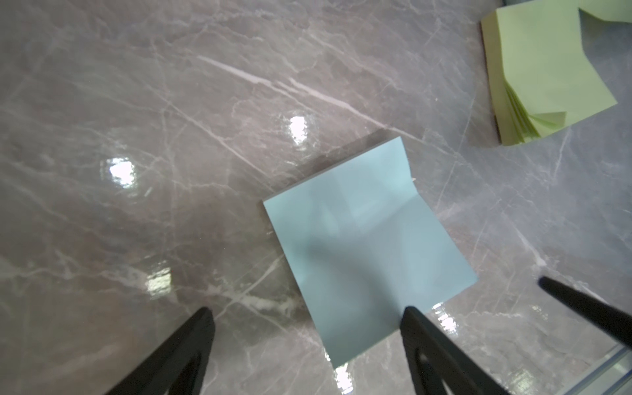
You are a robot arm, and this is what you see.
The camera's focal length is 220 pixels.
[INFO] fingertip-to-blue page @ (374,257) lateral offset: 3.1 centimetres right
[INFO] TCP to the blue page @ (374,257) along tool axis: 1.9 centimetres
